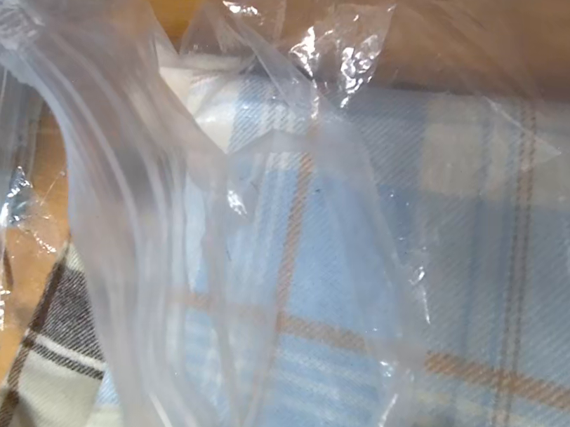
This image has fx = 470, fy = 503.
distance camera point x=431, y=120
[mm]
roughly 270 mm
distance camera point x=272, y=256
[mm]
roughly 243 mm
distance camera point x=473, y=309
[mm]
roughly 232 mm
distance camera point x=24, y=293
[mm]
roughly 309 mm
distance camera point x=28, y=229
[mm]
roughly 321 mm
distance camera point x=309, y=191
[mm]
roughly 250 mm
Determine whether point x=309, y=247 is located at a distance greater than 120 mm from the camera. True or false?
true
